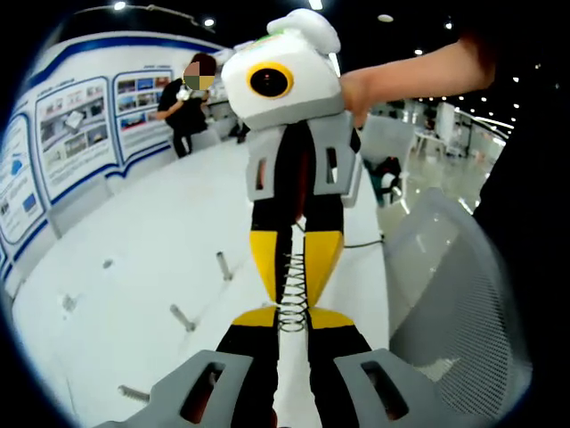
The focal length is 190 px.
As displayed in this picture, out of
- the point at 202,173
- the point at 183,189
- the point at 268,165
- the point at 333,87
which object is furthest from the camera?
the point at 202,173

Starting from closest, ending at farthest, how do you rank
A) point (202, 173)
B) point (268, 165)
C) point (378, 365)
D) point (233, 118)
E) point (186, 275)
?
point (378, 365), point (268, 165), point (186, 275), point (202, 173), point (233, 118)

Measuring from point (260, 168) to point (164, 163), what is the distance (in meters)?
2.605

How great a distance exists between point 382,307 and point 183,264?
362 mm

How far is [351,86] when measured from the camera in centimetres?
14.2

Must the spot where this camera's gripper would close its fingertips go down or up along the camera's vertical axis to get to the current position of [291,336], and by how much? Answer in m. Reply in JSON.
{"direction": "down", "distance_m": 0.096}

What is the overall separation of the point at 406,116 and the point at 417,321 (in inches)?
244.86

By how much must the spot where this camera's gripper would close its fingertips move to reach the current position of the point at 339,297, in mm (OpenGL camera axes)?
(75, -62, -149)

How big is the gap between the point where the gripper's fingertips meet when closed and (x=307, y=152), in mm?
107

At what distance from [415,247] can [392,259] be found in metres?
0.057

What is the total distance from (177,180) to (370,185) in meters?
0.807

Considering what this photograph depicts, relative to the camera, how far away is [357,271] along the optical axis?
306mm

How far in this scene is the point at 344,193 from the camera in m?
0.106

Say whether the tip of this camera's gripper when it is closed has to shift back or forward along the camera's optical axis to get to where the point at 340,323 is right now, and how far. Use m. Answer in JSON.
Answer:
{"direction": "back", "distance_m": 0.034}

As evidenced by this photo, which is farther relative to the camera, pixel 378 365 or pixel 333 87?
pixel 333 87

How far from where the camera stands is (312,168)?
0.120 m

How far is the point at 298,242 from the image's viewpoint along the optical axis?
1.243 ft

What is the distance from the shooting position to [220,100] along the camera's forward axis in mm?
2051

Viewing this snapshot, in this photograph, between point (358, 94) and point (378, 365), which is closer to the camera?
point (378, 365)

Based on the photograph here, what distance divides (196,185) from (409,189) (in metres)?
2.774

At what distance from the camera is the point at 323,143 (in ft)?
0.380

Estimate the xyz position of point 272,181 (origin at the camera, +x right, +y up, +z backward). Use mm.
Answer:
(-10, 25, -123)

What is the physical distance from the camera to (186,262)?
1.073ft

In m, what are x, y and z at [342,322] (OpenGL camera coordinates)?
(0.027, -0.052, -0.082)

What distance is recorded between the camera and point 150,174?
902 mm

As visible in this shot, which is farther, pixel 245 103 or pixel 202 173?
pixel 202 173

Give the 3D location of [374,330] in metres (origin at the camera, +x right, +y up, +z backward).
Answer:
(0.119, -0.155, -0.210)
